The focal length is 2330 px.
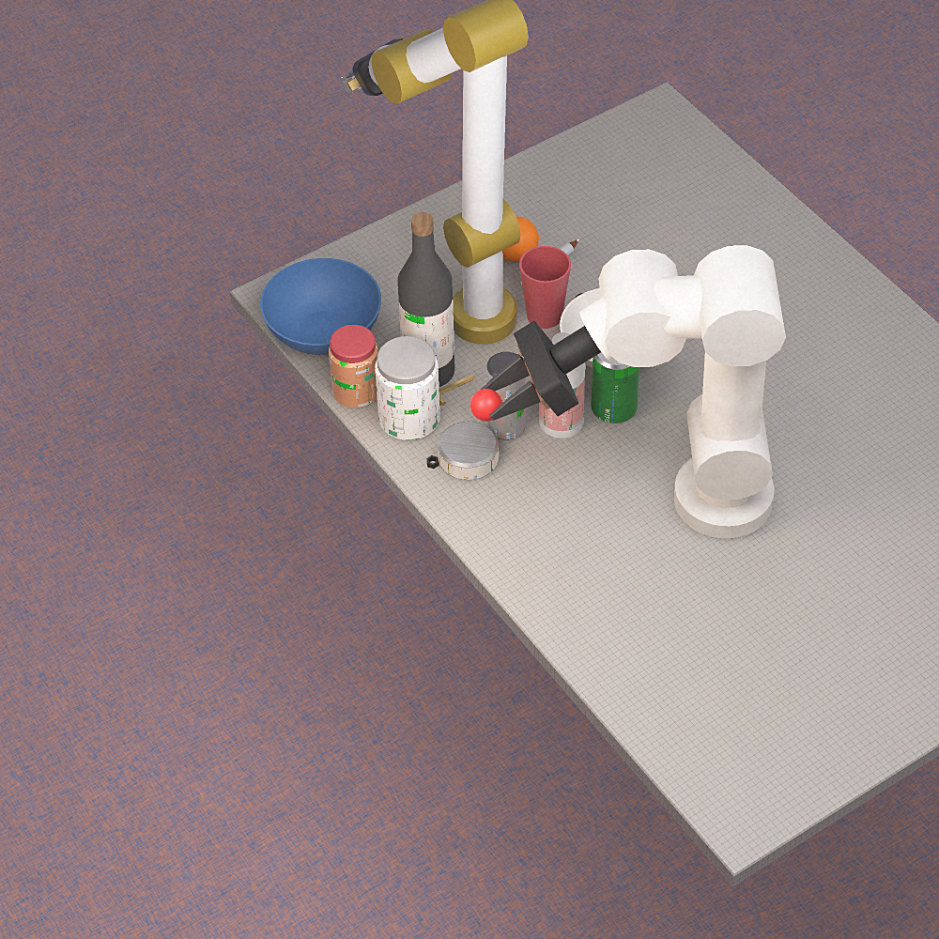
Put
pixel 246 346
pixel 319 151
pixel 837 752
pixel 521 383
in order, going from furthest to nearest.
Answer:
pixel 319 151 > pixel 246 346 > pixel 521 383 > pixel 837 752

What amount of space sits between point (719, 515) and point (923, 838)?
80.9cm

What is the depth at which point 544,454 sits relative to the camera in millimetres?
3274

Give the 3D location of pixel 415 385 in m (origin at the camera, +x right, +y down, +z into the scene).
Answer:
(-0.074, -0.116, 3.207)

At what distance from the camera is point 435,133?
15.490ft

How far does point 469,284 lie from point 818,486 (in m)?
0.58

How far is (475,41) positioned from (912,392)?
0.85m

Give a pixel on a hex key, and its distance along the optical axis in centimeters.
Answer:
(454,386), 335.2 centimeters

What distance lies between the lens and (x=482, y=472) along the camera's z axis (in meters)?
3.24

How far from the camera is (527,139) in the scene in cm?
470.6

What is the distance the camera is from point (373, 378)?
3.30 m

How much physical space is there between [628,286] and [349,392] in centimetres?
52.3

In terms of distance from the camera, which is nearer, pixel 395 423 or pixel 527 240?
pixel 395 423

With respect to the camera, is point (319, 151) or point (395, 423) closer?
point (395, 423)

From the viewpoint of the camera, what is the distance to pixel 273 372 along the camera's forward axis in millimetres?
4309

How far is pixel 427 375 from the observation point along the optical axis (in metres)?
3.21

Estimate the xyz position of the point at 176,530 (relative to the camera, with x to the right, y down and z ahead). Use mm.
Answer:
(-513, 106, 4073)

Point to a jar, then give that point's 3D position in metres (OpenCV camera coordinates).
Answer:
(353, 365), at (-0.163, -0.145, 3.264)

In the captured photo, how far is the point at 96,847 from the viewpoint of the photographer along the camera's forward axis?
3.67 m
